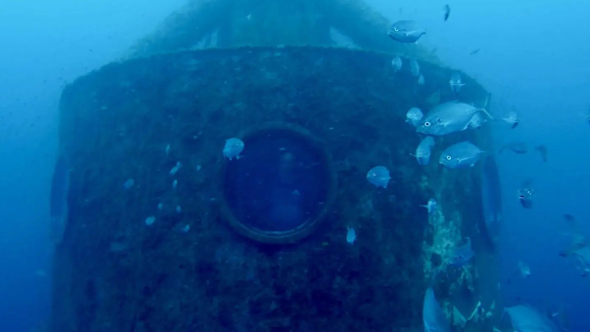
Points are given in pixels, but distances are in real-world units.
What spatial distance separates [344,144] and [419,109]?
112cm

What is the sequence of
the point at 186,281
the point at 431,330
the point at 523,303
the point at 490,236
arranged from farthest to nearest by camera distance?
1. the point at 490,236
2. the point at 186,281
3. the point at 523,303
4. the point at 431,330

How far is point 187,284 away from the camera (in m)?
5.44

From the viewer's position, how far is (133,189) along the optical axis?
6.07 metres

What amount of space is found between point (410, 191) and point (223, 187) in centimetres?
263

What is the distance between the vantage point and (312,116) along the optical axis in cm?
578

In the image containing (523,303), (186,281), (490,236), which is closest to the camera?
(523,303)

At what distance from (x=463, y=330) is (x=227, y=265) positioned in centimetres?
359

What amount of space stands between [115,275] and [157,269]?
827mm

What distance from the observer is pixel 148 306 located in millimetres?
5547

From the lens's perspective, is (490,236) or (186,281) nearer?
(186,281)

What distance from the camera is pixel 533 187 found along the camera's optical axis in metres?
5.34

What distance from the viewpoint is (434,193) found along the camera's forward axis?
595 cm

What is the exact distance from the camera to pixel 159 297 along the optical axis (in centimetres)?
553

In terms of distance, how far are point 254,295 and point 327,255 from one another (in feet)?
3.55

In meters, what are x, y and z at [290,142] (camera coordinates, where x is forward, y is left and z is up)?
(5.85, 0.07, 0.34)

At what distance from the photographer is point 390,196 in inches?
222

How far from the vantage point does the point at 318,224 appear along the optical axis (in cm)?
542

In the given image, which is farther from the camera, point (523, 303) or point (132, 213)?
point (132, 213)

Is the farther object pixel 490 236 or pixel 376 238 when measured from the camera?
pixel 490 236

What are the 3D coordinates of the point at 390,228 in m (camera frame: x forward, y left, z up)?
(5.55, -1.31, -0.86)

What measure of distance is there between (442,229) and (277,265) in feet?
8.25

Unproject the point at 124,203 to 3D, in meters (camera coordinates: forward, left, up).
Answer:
(6.09, 2.54, -0.56)
